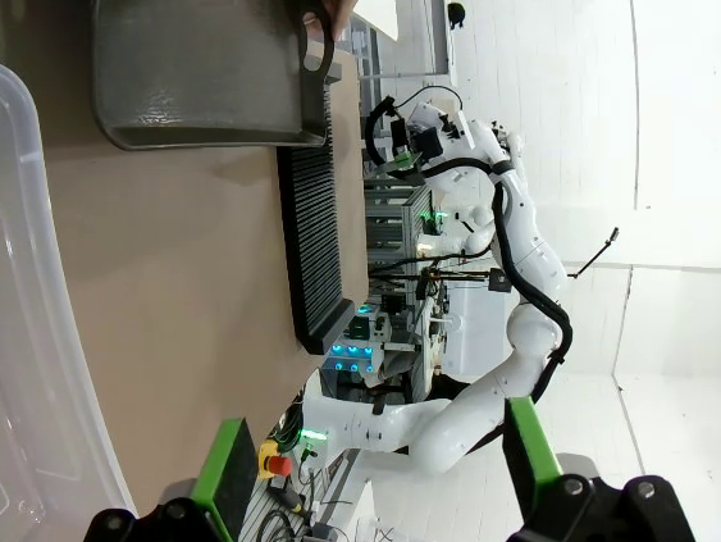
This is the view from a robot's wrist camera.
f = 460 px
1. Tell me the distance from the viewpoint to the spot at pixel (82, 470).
24.7 cm
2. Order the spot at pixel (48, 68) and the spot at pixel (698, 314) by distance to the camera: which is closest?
the spot at pixel (48, 68)
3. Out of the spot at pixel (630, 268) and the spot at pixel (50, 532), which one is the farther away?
the spot at pixel (630, 268)
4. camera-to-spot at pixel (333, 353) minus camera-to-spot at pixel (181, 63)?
271.7 cm
